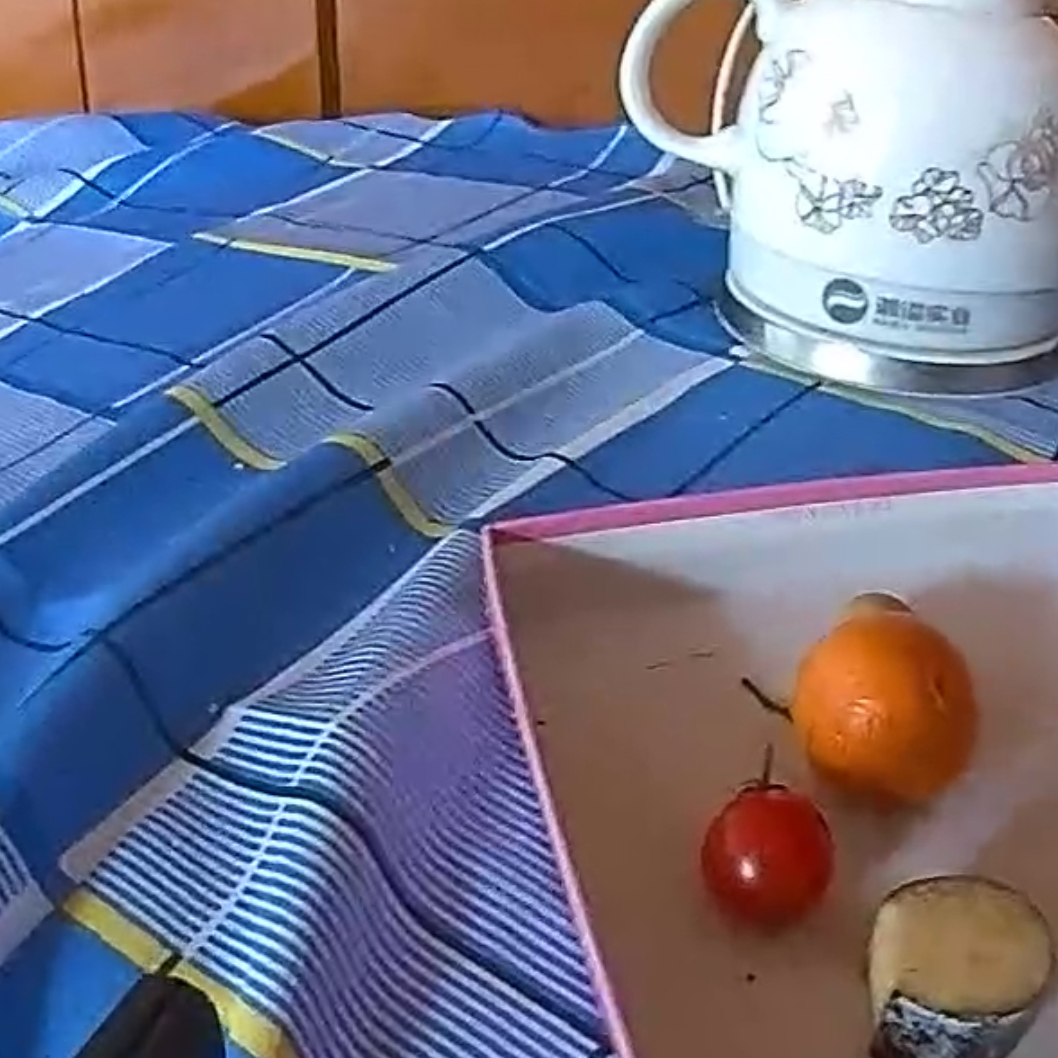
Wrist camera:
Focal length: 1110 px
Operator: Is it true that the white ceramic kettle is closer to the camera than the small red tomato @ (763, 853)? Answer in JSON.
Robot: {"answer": "no"}
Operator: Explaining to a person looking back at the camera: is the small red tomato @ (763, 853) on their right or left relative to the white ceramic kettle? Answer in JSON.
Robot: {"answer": "right"}
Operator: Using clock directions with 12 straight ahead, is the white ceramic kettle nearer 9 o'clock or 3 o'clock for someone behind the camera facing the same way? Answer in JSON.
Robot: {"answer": "3 o'clock"}
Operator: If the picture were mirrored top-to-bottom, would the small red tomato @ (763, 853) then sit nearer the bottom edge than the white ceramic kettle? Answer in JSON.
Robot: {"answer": "no"}
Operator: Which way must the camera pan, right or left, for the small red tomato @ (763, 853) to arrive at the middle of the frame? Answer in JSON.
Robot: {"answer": "right"}
